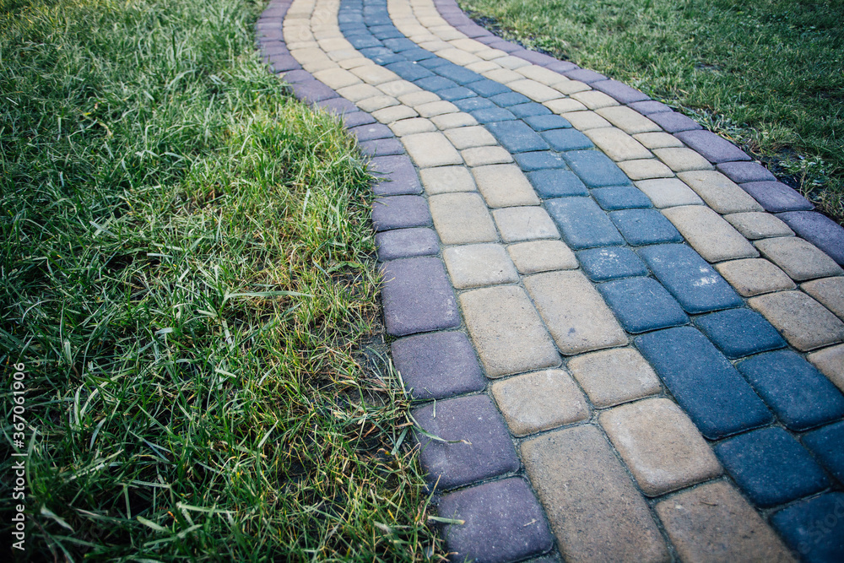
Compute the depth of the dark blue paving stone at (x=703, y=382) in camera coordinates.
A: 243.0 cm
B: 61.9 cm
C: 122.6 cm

B

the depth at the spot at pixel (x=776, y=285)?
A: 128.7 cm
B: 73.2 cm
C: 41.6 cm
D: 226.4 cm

B

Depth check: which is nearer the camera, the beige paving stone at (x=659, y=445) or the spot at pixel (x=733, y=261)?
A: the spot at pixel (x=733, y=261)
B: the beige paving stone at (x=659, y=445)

B

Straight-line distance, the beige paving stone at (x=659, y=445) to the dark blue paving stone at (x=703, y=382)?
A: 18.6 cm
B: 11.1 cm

B

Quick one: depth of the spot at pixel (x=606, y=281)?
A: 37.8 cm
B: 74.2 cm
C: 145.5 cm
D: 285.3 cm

B

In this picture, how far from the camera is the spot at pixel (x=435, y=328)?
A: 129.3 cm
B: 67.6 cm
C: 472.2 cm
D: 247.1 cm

B

